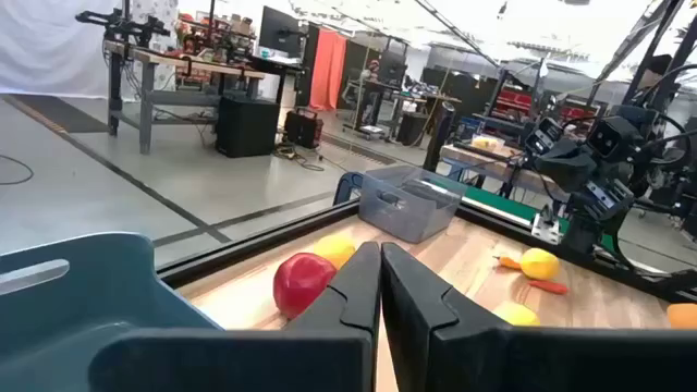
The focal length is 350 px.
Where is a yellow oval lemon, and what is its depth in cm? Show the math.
Position in the image: (538, 261)
Opposite edges: (532, 278), (545, 252)
Size in the image = √((545 − 532)² + (278 − 252)²) = 29 px
Actual size ≈ 4.6 cm
Depth = focal length × actual size / size in the image = 350 × 4.6 / 29 = 55.5 cm
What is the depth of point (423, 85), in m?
5.27
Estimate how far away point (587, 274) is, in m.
0.62
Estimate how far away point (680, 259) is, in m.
3.24
